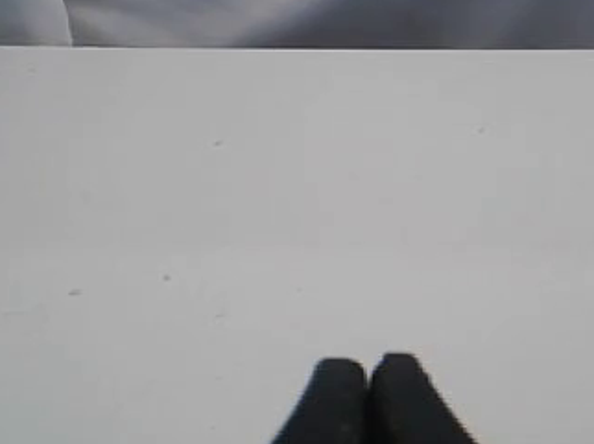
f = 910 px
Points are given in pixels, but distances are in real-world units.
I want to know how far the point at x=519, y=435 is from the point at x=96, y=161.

30.3 centimeters

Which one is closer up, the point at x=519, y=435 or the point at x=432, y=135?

the point at x=519, y=435

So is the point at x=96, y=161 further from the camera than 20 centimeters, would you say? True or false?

true

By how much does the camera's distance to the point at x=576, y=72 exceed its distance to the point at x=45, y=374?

23.0 centimeters

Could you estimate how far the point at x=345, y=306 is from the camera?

41.8 centimeters

